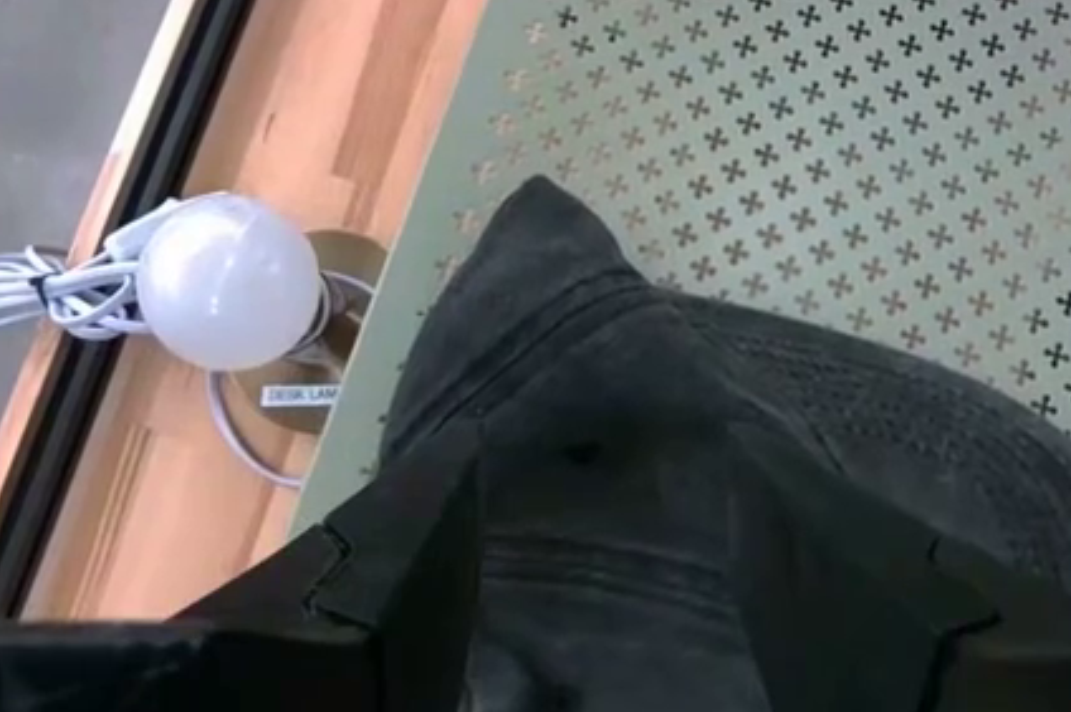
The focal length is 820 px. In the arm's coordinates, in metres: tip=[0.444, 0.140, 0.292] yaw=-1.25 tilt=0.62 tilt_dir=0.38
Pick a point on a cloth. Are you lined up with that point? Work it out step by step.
Cloth: at (597, 554)
Where the gripper would land, going straight down: (589, 510)
Offset right in the picture ≈ 0.002 m
Offset up in the picture ≈ -0.009 m
Picture right, in the arm's axes = (cos(yaw), sin(yaw)) = (cos(-1.25), sin(-1.25)) = (0.315, -0.949)
Picture up, in the arm's axes = (-sin(yaw), cos(yaw)) = (0.949, 0.315)
Move = offset right × picture right + offset up × picture up = 0.002 × (0.315, -0.949) + (-0.009) × (0.949, 0.315) = (-0.008, -0.005) m
New position = tip + move = (0.444, 0.140) + (-0.008, -0.005) = (0.436, 0.135) m
Distance to move = √((-0.008)² + (-0.005)²) = 0.009 m
Lined up (within 0.02 m)? 0.009 < 0.02, so yes
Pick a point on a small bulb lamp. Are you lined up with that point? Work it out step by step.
Small bulb lamp: at (228, 284)
Where the gripper would land, going straight down: (589, 510)
Offset right in the picture ≈ -0.110 m
Offset up in the picture ≈ 0.074 m
Picture right, in the arm's axes = (cos(yaw), sin(yaw)) = (cos(-1.25), sin(-1.25)) = (0.315, -0.949)
Picture up, in the arm's axes = (-sin(yaw), cos(yaw)) = (0.949, 0.315)
Move = offset right × picture right + offset up × picture up = -0.110 × (0.315, -0.949) + 0.074 × (0.949, 0.315) = (0.036, 0.128) m
New position = tip + move = (0.444, 0.140) + (0.036, 0.128) = (0.480, 0.268) m
Distance to move = √(0.036² + 0.128²) = 0.133 m
Lined up (within 0.02 m)? 0.133 ≥ 0.02, so no
